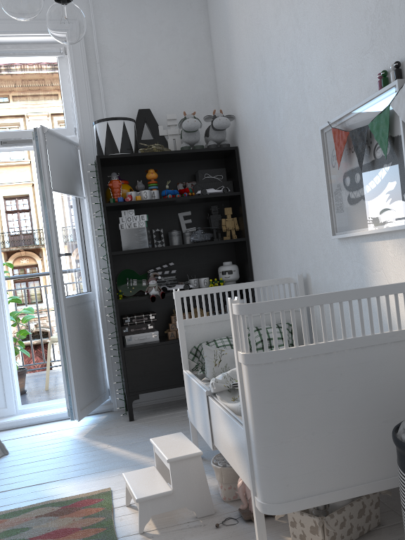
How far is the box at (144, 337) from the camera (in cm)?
412.8
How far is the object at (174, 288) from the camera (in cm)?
412.3
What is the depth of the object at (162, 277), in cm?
424.6
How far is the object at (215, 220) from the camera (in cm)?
428.5
